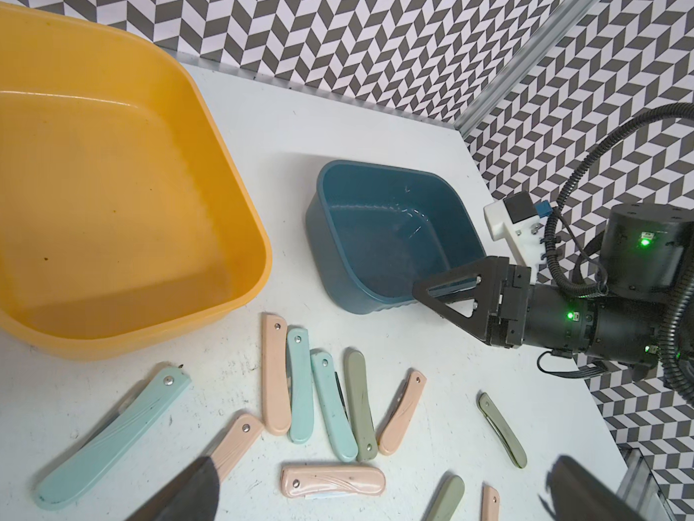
**What is the depth value of the yellow box at (69, 173) in meters?**
0.287 metres

**Please compare the point at (648, 131) and the blue box at (384, 235) and say which is nearer to the camera.**
the blue box at (384, 235)

**In this picture, how far from the camera is the point at (570, 147) in meters?**
0.638 metres

**Which is the far one, the point at (102, 31) or the point at (385, 78)?**
the point at (385, 78)

**How far back from the lens is the point at (495, 189) in meters?**
0.762 metres

**Check whether the distance from the camera to the point at (59, 96) is below 0.7 metres.**
yes

